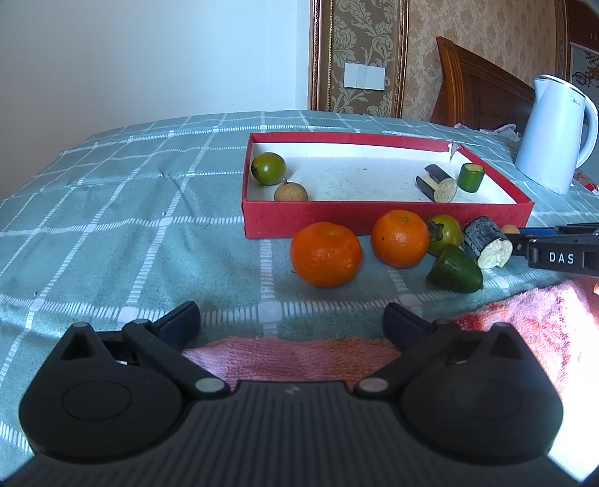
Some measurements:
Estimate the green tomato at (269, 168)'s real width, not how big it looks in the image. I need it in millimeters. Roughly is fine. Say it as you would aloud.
Thirty-four millimetres
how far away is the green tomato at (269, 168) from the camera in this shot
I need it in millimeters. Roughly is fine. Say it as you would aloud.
Two hundred seventy-one millimetres
